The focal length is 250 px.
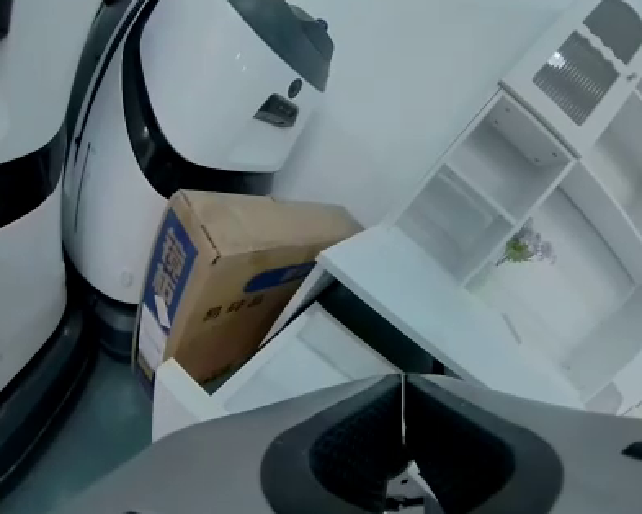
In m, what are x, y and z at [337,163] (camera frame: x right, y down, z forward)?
(0.053, -0.368, 0.955)

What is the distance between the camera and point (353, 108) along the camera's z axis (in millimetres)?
884

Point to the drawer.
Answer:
(270, 366)

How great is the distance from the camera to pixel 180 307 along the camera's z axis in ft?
1.408

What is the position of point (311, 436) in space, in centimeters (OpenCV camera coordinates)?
(-0.5, 4.7, 5.8)

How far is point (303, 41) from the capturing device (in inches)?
19.32

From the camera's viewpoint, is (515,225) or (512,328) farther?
(512,328)

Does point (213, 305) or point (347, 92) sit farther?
point (347, 92)

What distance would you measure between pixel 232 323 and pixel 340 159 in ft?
2.325

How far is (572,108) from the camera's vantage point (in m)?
0.359

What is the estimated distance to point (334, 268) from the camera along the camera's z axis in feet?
1.145

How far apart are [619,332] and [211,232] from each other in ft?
4.408

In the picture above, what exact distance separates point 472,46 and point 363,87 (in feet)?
1.487

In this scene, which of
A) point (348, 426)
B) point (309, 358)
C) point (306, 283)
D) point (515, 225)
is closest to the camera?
point (348, 426)

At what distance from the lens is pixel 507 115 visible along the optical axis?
1.671 ft

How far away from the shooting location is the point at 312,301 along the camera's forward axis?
0.525 meters

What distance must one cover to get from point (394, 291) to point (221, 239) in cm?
28.4

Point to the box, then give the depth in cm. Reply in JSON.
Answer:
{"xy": [231, 281], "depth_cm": 43.5}

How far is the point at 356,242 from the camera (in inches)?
18.32
